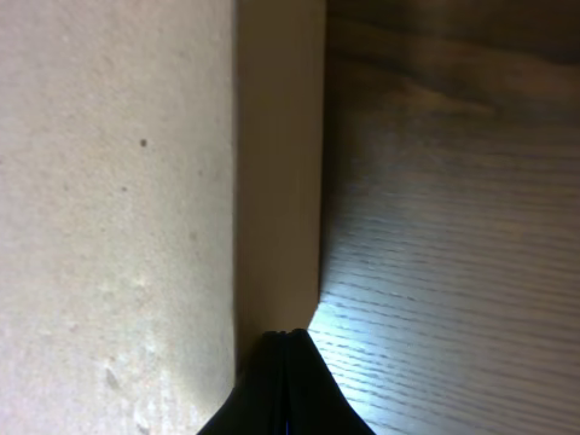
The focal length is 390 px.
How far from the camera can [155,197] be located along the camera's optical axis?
76 mm

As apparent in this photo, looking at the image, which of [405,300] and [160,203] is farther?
[405,300]

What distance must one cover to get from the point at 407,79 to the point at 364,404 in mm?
151

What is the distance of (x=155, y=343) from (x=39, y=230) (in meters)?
0.04

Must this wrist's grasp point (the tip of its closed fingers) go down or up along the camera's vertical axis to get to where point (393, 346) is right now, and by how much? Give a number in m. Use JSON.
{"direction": "down", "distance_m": 0.025}

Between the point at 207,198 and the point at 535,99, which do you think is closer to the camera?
the point at 207,198

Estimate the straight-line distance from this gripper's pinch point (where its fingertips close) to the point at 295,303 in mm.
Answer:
37

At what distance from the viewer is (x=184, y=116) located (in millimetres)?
72

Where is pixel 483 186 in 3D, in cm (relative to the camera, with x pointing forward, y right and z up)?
(15.8, 7.8, 1.2)

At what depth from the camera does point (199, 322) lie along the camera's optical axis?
7.8cm

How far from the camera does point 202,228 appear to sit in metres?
0.07

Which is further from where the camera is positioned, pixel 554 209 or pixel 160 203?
pixel 554 209

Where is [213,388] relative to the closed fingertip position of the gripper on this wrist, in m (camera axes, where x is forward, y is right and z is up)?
(-0.013, -0.015, -0.001)

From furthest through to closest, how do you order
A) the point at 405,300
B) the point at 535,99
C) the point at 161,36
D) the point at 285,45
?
the point at 405,300, the point at 535,99, the point at 285,45, the point at 161,36

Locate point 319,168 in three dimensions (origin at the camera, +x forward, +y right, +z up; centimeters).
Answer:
(16.7, 1.3, 2.1)

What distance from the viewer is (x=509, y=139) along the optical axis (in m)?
0.15

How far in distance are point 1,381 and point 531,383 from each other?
192 mm

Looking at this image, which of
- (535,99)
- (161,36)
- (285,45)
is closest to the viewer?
(161,36)

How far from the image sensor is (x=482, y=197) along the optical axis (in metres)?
0.16

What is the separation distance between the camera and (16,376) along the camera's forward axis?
0.310ft

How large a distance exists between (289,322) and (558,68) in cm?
13.4

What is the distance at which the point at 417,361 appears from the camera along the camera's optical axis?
0.18 meters

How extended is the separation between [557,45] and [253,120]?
129mm

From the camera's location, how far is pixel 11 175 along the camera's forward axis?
8.5 centimetres

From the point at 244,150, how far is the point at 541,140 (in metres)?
0.13

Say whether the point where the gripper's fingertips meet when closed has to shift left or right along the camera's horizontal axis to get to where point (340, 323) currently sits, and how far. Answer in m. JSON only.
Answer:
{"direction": "right", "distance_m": 0.024}

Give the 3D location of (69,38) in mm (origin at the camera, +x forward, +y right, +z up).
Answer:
(76, -43, 35)
